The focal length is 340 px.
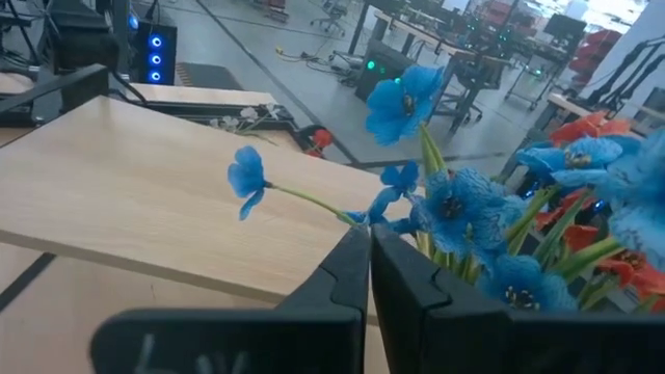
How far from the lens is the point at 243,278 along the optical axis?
227 millimetres

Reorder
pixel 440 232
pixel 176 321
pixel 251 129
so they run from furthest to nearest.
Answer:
pixel 251 129 > pixel 440 232 > pixel 176 321

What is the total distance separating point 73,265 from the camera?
0.346 m

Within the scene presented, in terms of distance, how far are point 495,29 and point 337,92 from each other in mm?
1761

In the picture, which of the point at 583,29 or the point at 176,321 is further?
the point at 583,29

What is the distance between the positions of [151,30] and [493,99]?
3.620 metres

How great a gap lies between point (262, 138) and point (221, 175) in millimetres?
376

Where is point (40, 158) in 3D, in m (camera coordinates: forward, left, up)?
(0.254, 0.223, 0.021)

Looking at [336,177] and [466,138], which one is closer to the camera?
[336,177]

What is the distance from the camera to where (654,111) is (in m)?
2.636

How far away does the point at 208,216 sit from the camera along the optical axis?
0.264m

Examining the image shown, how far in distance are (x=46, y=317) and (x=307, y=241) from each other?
0.248 m

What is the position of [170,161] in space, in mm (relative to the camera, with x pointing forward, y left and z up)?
(303, 145, 22)

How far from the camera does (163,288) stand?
1.174 feet

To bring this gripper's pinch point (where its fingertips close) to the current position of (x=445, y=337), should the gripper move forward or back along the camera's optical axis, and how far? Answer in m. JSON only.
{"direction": "back", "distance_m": 0.057}

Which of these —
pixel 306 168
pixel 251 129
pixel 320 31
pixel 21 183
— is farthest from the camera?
pixel 320 31

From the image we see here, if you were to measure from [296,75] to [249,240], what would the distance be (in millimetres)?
3695

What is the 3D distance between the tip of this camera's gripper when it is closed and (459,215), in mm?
40

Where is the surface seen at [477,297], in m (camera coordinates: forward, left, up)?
(0.063, -0.027, -0.021)

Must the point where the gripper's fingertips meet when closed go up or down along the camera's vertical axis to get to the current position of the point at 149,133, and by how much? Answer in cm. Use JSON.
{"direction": "up", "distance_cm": 6.9}

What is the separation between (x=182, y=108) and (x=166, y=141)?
1.194ft

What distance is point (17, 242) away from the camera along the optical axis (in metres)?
0.204

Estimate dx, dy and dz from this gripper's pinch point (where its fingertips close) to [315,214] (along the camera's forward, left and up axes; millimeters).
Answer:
(204, 26, -8)

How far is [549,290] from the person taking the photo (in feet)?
0.377

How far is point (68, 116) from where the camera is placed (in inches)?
12.07

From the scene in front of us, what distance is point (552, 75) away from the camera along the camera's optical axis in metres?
3.590

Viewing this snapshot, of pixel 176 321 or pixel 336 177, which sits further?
pixel 336 177
